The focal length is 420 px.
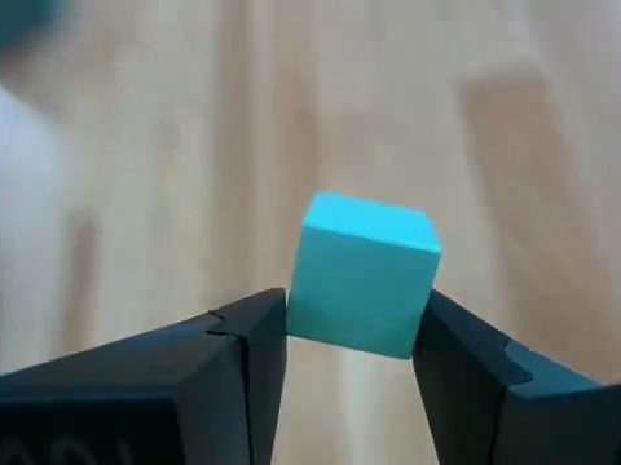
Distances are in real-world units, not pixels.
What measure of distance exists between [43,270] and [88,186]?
0.07 m

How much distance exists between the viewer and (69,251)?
32.1cm

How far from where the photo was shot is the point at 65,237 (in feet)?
1.07

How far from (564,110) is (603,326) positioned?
0.391ft

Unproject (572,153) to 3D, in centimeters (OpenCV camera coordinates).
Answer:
(14.1, -4.3, 22.6)

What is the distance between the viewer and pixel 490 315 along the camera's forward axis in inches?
8.36

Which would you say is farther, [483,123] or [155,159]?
[155,159]

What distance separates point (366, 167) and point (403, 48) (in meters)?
0.09

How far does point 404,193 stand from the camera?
9.81 inches

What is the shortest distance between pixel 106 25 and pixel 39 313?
28.0 centimetres

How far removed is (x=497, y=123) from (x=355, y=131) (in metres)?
0.09

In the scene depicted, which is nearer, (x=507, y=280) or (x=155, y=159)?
(x=507, y=280)

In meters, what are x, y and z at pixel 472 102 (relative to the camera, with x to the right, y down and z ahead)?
(0.098, -0.079, 0.254)

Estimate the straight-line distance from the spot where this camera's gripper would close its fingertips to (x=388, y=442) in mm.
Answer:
133

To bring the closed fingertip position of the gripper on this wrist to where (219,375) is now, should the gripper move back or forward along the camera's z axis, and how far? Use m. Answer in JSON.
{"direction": "back", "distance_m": 0.053}

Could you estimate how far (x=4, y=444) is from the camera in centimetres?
3.6

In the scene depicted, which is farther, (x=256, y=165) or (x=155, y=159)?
(x=155, y=159)

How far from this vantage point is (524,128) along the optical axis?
0.784 feet

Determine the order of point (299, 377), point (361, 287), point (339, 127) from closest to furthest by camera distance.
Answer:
point (361, 287)
point (299, 377)
point (339, 127)

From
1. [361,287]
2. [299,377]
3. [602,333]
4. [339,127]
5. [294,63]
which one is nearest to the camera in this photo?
[361,287]

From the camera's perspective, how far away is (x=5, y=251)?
1.130ft

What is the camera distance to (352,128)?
10.83 inches

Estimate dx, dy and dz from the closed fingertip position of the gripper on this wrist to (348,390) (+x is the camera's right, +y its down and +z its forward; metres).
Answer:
(0.011, 0.064, 0.112)

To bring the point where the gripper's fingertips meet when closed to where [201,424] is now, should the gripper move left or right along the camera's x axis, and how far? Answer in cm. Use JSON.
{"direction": "left", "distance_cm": 2.1}

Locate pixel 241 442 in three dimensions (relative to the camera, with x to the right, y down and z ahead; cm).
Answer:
(-1.0, 3.2, 6.3)

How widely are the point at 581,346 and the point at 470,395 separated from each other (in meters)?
0.16

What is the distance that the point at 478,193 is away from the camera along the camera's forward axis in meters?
0.23
